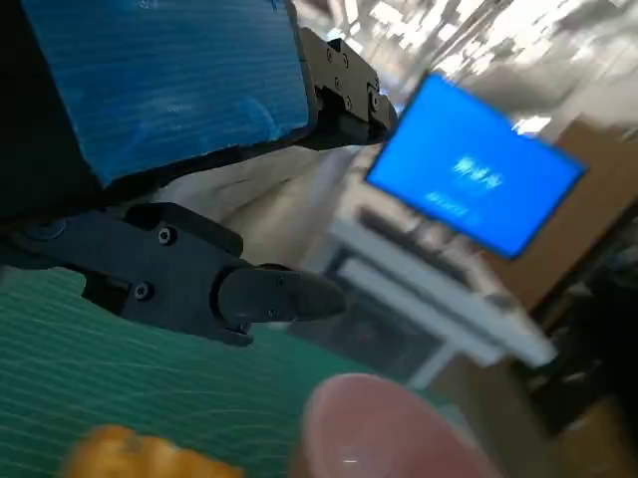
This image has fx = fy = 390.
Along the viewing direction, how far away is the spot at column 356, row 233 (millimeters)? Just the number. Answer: 1006
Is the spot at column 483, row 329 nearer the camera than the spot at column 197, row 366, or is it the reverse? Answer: spot at column 197, row 366
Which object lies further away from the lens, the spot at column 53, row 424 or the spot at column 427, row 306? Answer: spot at column 427, row 306
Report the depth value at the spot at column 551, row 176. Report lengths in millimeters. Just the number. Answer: 1071
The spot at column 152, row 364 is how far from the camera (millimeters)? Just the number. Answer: 348
